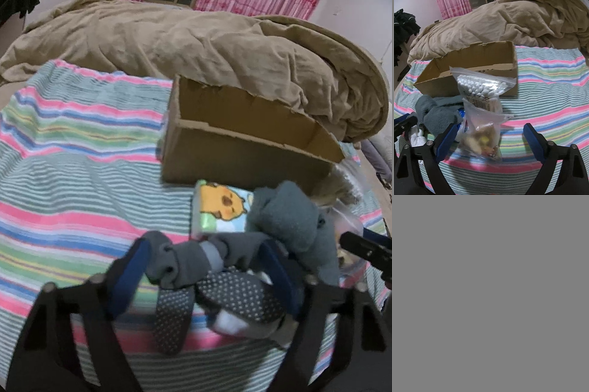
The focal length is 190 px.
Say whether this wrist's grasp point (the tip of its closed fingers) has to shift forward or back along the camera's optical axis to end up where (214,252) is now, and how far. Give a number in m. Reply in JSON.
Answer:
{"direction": "back", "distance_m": 0.025}

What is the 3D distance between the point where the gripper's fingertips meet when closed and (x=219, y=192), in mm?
41

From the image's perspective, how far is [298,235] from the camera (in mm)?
112

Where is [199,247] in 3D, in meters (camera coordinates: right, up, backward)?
(0.002, -0.031, -0.108)

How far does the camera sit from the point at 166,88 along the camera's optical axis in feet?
0.858

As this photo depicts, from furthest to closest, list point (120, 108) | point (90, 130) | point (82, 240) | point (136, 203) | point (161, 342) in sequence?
point (120, 108) > point (90, 130) > point (136, 203) > point (82, 240) > point (161, 342)

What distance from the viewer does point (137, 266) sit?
0.091m

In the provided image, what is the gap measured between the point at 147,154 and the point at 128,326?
16.9cm

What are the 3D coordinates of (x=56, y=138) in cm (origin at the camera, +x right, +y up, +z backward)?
(-17.6, 7.2, -17.7)

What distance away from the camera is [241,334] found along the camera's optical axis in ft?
0.291

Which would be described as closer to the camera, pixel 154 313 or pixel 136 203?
pixel 154 313

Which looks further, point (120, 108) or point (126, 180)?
point (120, 108)

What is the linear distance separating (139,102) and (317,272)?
0.298 meters

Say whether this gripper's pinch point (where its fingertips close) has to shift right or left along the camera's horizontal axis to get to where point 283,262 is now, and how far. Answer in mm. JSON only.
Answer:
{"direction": "right", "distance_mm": 40}

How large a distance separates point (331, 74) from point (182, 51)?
1.242ft

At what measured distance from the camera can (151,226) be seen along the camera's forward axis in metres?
0.138

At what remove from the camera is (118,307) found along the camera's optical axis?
6.6 centimetres

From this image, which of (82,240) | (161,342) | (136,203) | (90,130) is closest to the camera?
(161,342)

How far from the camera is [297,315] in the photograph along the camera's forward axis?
5.8cm

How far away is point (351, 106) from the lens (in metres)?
0.335

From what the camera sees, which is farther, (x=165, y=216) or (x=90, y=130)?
(x=90, y=130)

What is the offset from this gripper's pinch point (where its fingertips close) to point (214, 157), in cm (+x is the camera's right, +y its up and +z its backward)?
(1.0, 6.6, -1.9)

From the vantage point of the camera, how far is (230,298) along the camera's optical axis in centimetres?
9.5

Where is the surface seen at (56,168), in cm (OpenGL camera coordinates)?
(-13.1, 2.6, -13.6)

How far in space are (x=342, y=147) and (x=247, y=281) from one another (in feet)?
1.719

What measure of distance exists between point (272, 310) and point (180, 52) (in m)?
0.405

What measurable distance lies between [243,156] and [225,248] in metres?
0.080
